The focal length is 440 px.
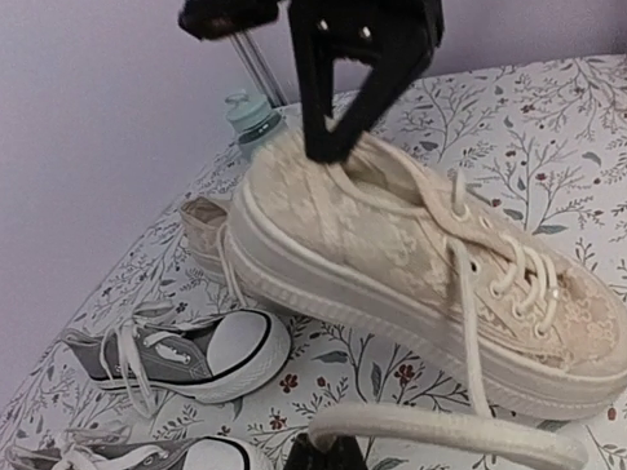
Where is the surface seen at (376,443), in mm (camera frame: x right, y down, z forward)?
(42, 139, 270)

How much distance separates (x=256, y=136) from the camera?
63.1 cm

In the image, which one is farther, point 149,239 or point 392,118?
point 149,239

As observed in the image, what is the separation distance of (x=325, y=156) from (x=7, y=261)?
0.54 m

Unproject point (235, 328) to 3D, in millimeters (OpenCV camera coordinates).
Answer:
(-63, 76, 349)

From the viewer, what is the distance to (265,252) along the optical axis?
20.7 cm

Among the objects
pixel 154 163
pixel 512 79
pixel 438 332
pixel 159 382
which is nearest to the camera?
pixel 438 332

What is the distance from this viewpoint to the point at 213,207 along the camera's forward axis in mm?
474

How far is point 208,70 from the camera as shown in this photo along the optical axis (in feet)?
2.62

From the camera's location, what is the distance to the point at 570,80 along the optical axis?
0.48m

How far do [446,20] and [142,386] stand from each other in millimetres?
662

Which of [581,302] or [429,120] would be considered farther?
[429,120]

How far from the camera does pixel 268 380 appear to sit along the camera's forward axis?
0.35 metres

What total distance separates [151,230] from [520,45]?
66.5 cm

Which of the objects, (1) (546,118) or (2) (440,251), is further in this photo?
(1) (546,118)

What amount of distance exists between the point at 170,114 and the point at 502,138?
0.56 meters

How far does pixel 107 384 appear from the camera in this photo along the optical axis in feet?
1.33

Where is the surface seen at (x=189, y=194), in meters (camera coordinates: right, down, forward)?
(-0.213, -0.069, 0.734)

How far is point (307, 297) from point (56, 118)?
0.56 m

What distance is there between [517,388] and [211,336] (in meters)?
0.24

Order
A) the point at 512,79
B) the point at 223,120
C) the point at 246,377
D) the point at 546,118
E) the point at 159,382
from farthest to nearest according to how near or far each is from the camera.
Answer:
the point at 223,120 → the point at 512,79 → the point at 546,118 → the point at 159,382 → the point at 246,377

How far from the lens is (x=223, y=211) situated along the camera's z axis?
0.47 metres

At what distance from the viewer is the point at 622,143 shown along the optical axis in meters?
0.36
